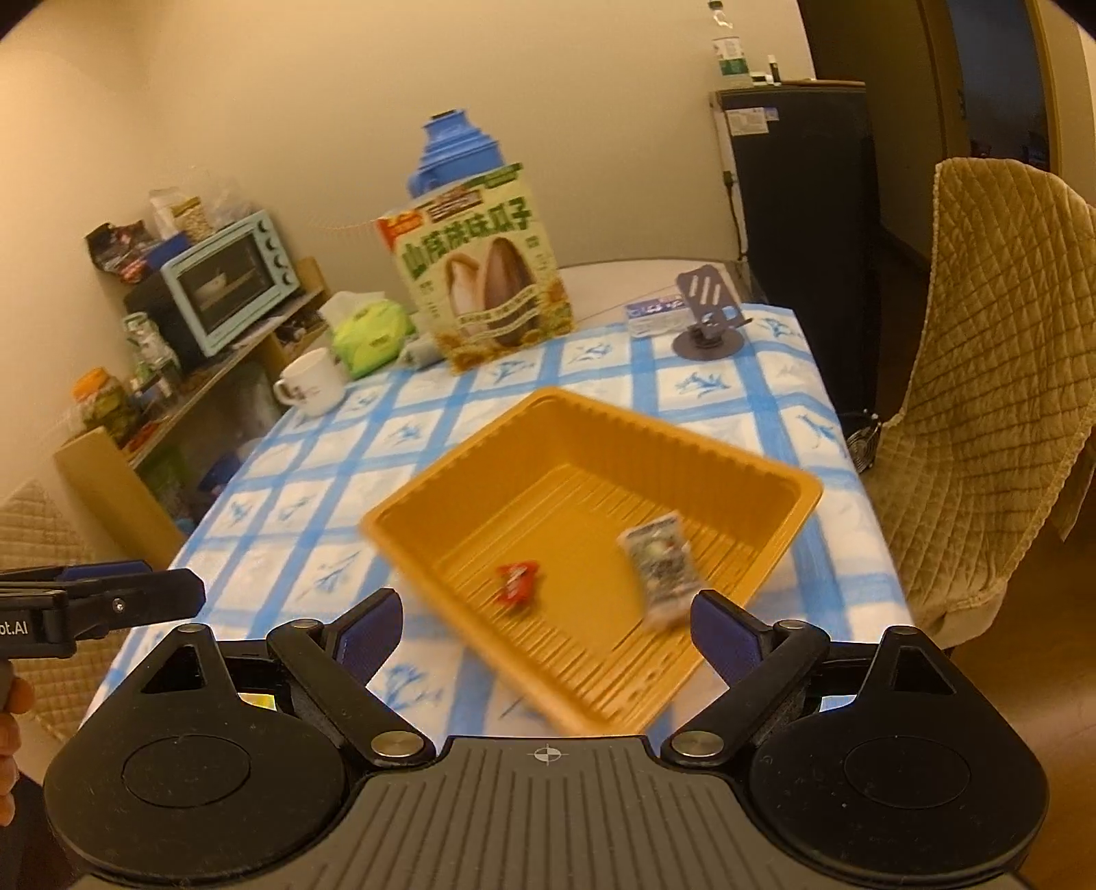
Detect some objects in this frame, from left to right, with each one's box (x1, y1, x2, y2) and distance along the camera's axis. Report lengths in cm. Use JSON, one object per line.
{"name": "white mug", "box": [273, 348, 345, 417], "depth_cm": 70.9}
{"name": "green tissue pack", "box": [333, 299, 414, 379], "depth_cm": 78.8}
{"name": "orange plastic tray", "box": [362, 388, 822, 735], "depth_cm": 46.3}
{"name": "yellow snack bag", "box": [375, 164, 573, 372], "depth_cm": 60.3}
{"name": "red candy packet", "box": [497, 561, 539, 605], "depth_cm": 36.4}
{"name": "clear snack packet", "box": [617, 512, 706, 629], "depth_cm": 34.2}
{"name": "blue white box", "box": [624, 288, 695, 338], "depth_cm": 61.0}
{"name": "plastic bottle", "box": [708, 0, 753, 88], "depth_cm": 79.7}
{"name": "black refrigerator", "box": [714, 81, 880, 412], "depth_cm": 72.3}

